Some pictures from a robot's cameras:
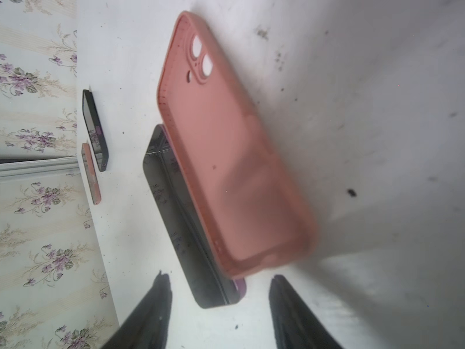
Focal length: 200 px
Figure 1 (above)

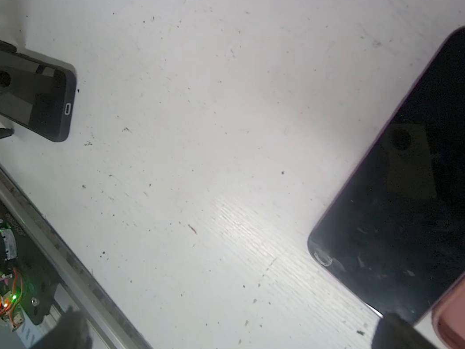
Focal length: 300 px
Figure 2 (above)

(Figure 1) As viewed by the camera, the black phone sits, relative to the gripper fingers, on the left.
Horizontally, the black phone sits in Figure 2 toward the left.
